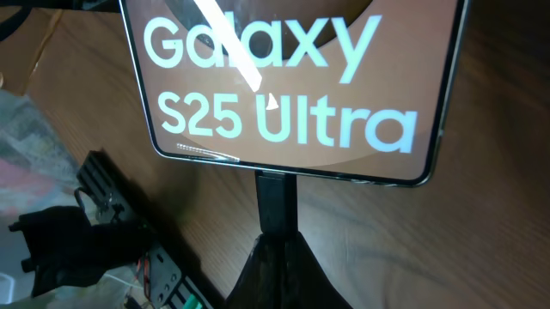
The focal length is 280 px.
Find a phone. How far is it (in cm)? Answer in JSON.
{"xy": [293, 88], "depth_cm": 5.9}
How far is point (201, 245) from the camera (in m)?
0.39
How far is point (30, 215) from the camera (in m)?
0.29
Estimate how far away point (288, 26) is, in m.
0.06
